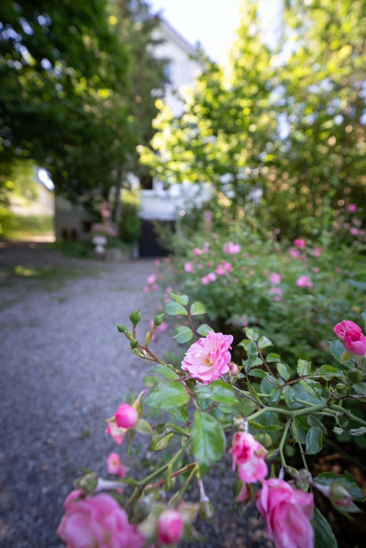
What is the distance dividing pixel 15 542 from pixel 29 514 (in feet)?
0.35

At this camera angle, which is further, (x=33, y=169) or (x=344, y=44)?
(x=33, y=169)

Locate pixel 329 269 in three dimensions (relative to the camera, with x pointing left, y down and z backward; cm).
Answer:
(-125, -4, -209)

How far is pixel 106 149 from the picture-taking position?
6734mm

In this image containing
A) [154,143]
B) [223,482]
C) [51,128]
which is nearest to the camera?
[223,482]

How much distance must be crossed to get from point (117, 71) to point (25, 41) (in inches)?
69.7

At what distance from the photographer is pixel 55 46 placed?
4.49m

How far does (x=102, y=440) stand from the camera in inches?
61.1

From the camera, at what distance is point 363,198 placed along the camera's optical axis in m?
4.56

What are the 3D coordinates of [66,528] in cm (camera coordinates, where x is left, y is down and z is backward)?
(12, 26, -25)

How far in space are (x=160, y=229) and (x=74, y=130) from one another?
3.24 m

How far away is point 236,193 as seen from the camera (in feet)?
16.8

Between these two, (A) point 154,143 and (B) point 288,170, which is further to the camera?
(A) point 154,143

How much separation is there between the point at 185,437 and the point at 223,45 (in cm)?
714

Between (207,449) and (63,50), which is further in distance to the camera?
(63,50)

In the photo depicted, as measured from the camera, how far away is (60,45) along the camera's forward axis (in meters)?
4.45

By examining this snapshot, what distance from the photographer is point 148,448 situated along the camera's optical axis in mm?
1538

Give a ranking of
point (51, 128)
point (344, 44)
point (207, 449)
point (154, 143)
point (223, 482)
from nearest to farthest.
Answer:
point (207, 449), point (223, 482), point (344, 44), point (51, 128), point (154, 143)

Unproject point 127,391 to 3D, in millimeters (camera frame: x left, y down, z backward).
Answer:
(432, 922, -1921)

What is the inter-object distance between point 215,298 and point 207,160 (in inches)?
154

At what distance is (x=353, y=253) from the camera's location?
8.36 ft

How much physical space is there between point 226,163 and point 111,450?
5168 mm

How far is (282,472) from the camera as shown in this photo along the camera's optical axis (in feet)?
1.09
